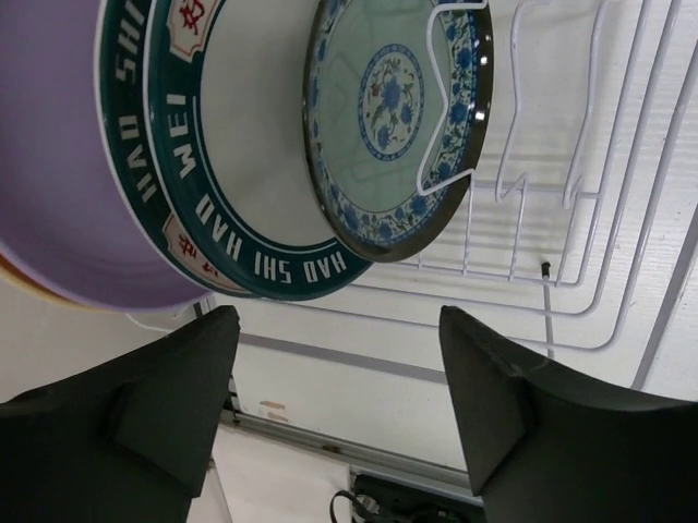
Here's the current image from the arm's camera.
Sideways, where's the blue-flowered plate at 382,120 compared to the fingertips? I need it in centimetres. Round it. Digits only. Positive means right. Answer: 2
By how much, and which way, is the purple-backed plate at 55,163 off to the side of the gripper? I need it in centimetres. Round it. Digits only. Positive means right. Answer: -12
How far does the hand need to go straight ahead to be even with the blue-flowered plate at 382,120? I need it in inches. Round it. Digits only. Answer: 4
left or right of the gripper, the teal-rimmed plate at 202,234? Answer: left
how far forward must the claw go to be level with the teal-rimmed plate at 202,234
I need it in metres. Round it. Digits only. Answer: 0.03
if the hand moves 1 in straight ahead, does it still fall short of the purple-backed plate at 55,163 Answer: yes
